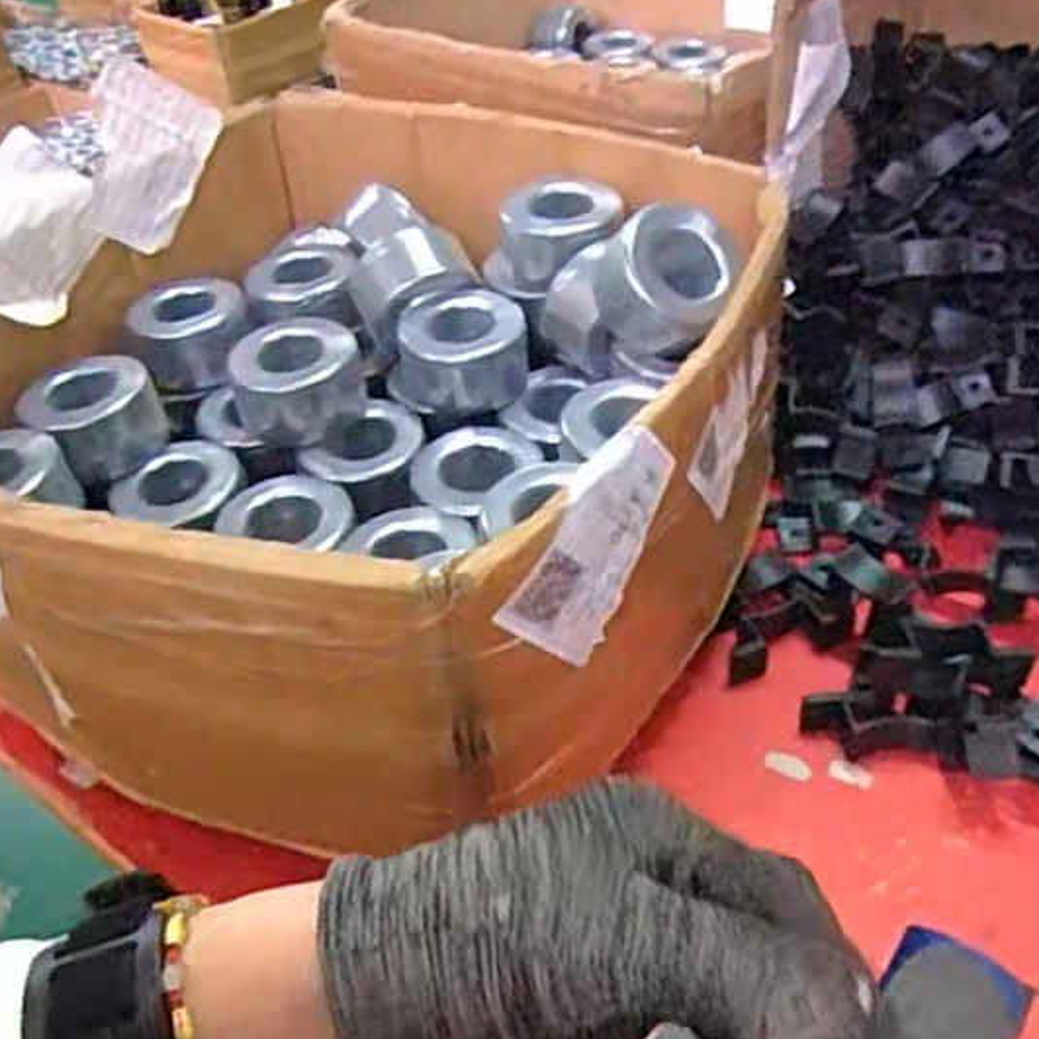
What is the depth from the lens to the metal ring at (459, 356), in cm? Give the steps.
Edges: (392, 368), (529, 368)
True span across the view ~ 7.0 cm
Span in the image = 529 - 392 = 137 px
Focal length ~ 1090 px
Depth = focal length * true span / span in the image = 1090 * 7.0 / 137 = 55.7 cm
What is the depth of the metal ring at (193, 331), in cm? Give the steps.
Edges: (122, 328), (250, 328)
True span across the view ~ 6.8 cm
Span in the image = 250 - 122 = 128 px
Depth = focal length * true span / span in the image = 1090 * 6.8 / 128 = 57.9 cm
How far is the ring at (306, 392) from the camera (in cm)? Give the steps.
Edges: (227, 381), (366, 381)
True span across the view ~ 7.0 cm
Span in the image = 366 - 227 = 139 px
Depth = focal length * true span / span in the image = 1090 * 7.0 / 139 = 54.9 cm
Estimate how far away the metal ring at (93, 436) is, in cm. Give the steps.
Edges: (57, 447), (151, 377)
True span across the view ~ 5.7 cm
Span in the image = sqrt((151 - 57)**2 + (447 - 377)**2) = 117 px
Depth = focal length * true span / span in the image = 1090 * 5.7 / 117 = 53.1 cm
